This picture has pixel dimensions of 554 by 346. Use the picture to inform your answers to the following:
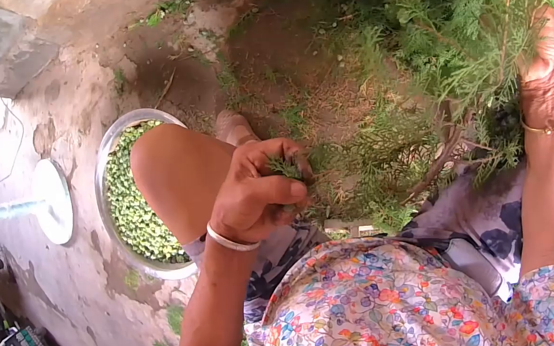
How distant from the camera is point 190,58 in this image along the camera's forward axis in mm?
816

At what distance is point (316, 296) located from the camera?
281mm

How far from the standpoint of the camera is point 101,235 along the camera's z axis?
38.87 inches

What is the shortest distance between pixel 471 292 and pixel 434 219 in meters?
0.167

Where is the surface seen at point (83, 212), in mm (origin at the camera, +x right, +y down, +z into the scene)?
(-812, 189, 1017)

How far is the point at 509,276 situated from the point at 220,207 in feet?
1.180

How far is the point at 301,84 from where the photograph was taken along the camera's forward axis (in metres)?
0.720

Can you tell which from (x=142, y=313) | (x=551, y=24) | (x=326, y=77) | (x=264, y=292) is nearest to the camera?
(x=551, y=24)

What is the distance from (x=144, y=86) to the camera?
869 mm

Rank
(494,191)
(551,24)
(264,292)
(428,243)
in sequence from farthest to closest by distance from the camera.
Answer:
(264,292)
(428,243)
(494,191)
(551,24)

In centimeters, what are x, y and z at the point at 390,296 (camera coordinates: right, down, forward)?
(10.8, 12.8, 26.1)

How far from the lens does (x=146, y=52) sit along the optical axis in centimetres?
85.1

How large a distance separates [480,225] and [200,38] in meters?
0.839

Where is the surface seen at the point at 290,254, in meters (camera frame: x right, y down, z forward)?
(0.017, 0.114, 0.399)

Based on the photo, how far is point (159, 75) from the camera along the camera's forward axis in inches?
33.22

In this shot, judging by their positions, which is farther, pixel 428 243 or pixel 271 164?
pixel 428 243

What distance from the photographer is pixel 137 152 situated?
0.346 metres

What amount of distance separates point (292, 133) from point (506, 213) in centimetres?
55.2

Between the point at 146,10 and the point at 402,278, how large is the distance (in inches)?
41.00

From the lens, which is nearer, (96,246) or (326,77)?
(326,77)

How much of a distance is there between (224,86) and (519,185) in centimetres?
73.6

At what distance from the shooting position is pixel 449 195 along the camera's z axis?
1.234 ft
